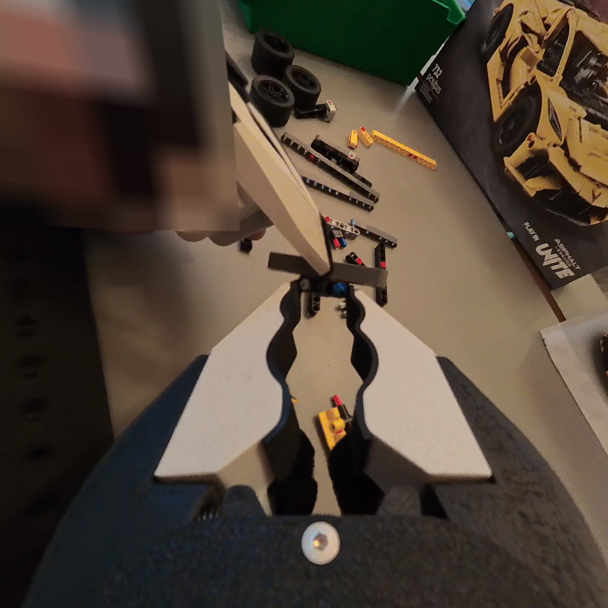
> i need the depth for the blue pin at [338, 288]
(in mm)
142 mm.
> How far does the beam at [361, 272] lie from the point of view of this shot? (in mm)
141 mm.
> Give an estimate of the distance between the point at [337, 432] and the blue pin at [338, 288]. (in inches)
4.6 in.
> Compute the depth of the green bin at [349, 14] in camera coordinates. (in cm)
40.2 cm.
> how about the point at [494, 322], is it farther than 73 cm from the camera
No.
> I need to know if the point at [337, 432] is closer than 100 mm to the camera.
No.
